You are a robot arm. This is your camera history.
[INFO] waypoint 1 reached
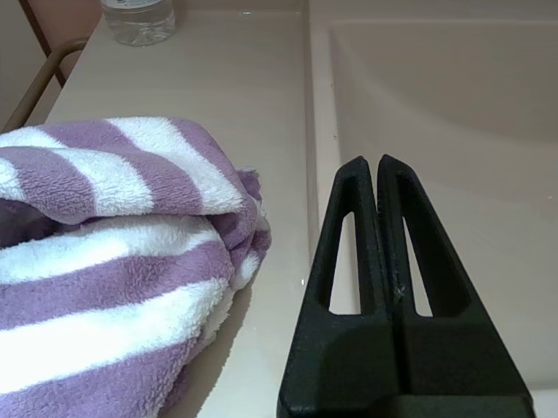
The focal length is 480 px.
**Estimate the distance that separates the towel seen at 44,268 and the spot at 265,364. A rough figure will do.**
12 cm

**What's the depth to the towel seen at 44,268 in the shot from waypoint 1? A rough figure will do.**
22 cm

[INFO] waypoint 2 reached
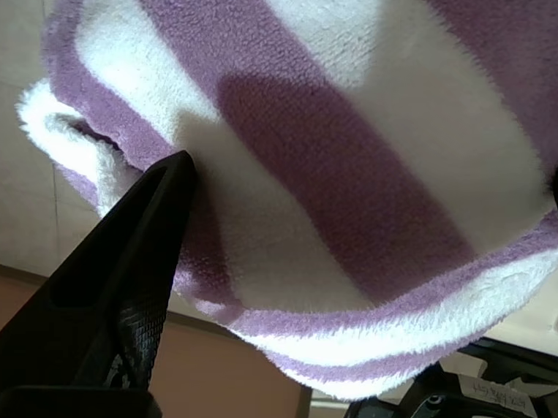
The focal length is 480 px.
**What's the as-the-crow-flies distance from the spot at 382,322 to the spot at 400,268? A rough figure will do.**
2 cm

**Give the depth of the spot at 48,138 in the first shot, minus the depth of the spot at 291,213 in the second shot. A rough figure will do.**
14 cm

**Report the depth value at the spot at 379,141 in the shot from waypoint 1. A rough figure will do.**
43 cm

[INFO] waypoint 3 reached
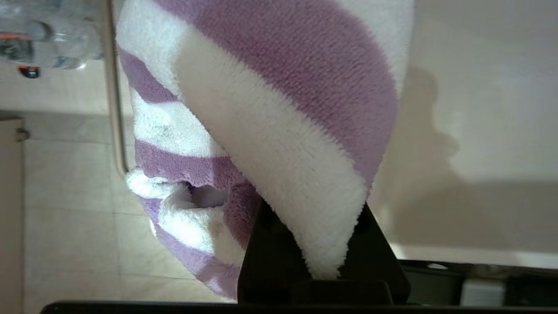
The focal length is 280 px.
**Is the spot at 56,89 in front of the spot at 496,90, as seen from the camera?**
No

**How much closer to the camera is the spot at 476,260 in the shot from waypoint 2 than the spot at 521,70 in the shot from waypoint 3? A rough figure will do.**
20 cm

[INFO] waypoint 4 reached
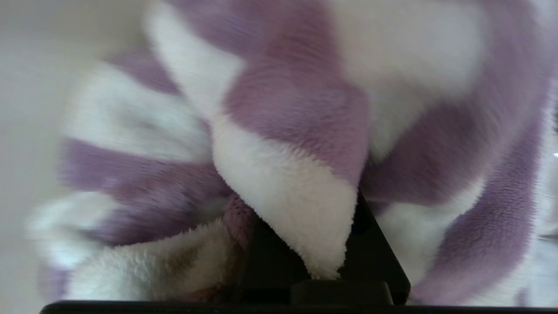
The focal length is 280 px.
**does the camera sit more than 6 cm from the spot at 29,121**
Yes

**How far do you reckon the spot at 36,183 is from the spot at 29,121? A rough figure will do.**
3 cm

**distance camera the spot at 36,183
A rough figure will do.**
14 cm

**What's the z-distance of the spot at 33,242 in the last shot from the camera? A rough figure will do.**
14 cm

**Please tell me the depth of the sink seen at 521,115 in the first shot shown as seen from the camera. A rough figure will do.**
45 cm

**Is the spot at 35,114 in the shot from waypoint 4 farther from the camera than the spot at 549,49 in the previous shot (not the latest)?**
No

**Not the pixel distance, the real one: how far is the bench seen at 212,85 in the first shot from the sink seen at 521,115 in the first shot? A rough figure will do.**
30 cm

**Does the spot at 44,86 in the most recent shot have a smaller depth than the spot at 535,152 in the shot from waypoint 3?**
Yes

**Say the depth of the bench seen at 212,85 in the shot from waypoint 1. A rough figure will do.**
44 cm

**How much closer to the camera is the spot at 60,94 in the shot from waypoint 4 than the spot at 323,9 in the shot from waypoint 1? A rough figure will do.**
29 cm

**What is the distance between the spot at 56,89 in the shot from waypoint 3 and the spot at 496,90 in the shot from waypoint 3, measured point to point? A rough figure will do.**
104 cm

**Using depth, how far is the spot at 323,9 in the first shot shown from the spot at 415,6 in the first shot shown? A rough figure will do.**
9 cm

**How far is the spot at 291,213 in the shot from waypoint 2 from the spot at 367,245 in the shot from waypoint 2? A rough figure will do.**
2 cm

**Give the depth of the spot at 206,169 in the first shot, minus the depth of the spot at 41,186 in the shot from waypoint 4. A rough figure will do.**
13 cm

